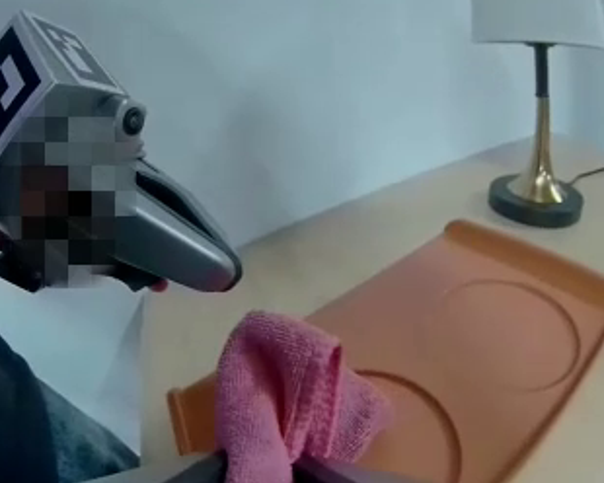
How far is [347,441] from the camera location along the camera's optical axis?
0.099 m

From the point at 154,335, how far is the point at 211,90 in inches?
12.86

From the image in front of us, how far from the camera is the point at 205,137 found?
39.1 cm

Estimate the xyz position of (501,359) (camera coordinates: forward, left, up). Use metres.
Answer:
(0.125, -0.102, -0.053)

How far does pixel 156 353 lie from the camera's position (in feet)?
0.945

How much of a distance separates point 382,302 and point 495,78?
2.087 feet

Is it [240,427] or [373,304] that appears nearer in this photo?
[240,427]

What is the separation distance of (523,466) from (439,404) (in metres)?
0.045

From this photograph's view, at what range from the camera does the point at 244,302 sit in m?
0.330

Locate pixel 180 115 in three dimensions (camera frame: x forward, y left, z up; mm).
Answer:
(369, 155, 171)

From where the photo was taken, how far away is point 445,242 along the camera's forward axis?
22.3cm

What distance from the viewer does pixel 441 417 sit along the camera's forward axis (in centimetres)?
10.8

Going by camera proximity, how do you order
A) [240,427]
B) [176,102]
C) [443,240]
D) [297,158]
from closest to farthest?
[240,427], [443,240], [176,102], [297,158]

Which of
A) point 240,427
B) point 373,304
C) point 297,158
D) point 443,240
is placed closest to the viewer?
point 240,427

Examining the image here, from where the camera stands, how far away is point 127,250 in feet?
0.441

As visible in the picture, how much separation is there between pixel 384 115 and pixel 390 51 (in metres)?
0.104

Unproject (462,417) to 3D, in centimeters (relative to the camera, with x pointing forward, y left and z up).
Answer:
(10.5, -7.3, -7.3)

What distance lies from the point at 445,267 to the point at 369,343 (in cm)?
8.4

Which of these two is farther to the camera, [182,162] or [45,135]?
[182,162]

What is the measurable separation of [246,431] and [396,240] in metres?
0.324

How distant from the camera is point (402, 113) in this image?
1.624 feet

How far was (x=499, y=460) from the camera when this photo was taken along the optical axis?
0.277ft
